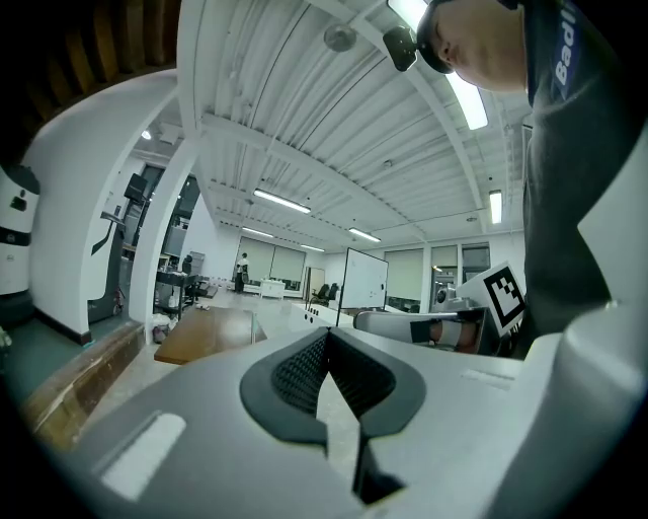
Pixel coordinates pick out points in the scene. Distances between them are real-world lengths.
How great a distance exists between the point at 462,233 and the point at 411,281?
6.520 feet

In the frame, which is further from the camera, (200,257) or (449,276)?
(200,257)

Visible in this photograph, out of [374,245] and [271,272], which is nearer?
[374,245]

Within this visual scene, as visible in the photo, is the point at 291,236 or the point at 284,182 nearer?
the point at 284,182

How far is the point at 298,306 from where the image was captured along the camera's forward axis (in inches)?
117.31

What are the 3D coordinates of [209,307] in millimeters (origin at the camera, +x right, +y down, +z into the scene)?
(-1101, 519, 1177)

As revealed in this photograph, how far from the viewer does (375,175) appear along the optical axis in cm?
223.6

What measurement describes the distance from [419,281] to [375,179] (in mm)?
3353

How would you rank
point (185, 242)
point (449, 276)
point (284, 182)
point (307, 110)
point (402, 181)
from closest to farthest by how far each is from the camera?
1. point (307, 110)
2. point (402, 181)
3. point (284, 182)
4. point (449, 276)
5. point (185, 242)

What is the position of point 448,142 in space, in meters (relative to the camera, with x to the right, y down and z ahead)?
(1.441, -1.307, 1.280)

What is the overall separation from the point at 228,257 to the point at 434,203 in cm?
666.9

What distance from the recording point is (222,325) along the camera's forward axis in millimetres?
900

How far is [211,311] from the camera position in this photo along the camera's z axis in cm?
109.5

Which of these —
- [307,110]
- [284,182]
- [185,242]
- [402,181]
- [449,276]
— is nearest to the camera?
[307,110]

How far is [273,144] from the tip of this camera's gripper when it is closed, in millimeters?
2284

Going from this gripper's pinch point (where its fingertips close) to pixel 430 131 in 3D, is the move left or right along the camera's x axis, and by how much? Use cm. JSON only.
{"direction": "right", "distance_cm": 116.0}

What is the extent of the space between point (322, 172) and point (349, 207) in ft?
4.61

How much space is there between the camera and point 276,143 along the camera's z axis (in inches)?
68.03

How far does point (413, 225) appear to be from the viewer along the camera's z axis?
11.449 ft

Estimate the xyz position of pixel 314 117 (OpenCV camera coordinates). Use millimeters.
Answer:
(-137, -1526, 1382)

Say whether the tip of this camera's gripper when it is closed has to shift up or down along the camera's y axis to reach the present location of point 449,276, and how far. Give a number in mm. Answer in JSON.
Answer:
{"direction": "down", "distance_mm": 597}

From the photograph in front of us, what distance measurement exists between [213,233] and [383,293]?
240.56 inches

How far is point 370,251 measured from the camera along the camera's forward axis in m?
5.17

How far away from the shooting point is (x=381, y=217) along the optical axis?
11.692 feet

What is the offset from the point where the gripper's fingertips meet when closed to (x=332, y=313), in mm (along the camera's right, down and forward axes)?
(105, 1090, 2608)

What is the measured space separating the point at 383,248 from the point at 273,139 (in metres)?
4.48

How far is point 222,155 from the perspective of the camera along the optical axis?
2.02m
